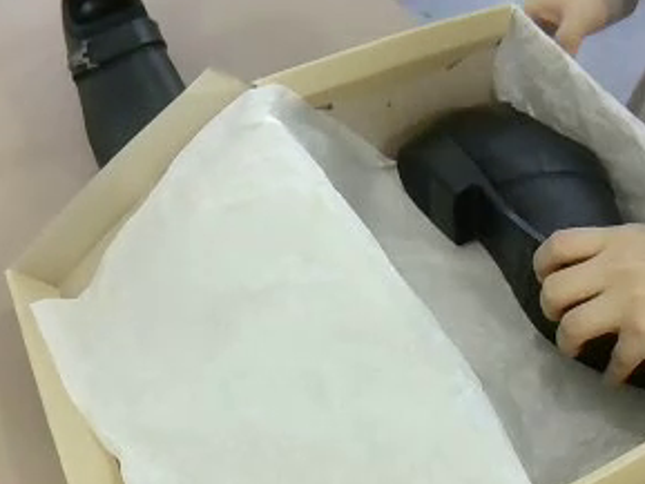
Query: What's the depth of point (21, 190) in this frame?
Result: 69.1 centimetres
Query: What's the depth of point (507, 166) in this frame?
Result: 54.5 centimetres
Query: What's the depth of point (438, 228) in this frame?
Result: 57.8 centimetres
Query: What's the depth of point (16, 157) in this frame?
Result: 72.3 centimetres
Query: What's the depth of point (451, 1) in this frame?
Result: 207.7 centimetres
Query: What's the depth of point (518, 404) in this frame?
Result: 48.9 centimetres
